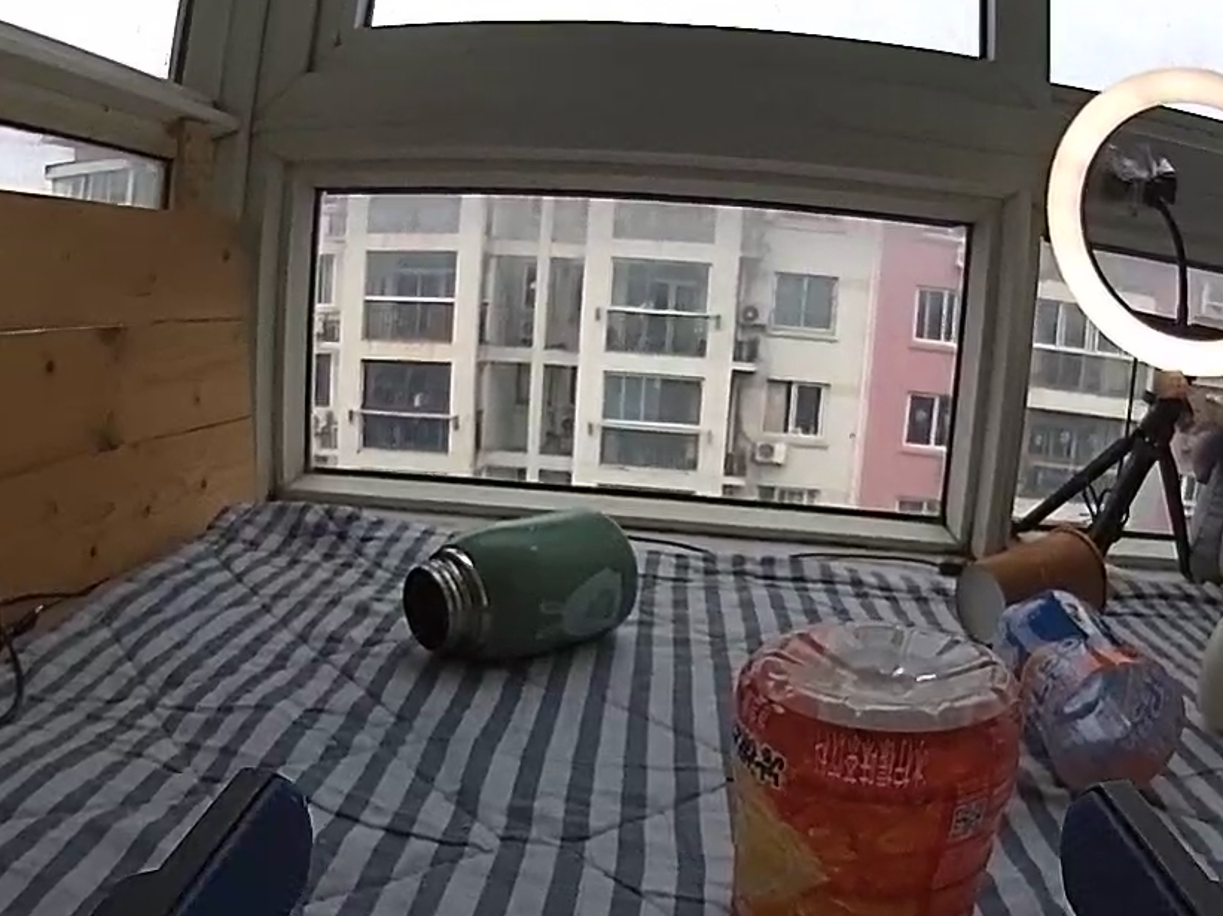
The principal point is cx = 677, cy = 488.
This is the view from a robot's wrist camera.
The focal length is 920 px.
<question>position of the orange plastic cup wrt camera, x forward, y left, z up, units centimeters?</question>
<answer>(22.7, -5.0, -7.9)</answer>
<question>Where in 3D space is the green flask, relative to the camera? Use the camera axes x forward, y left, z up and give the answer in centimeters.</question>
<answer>(48.1, 8.4, -5.2)</answer>
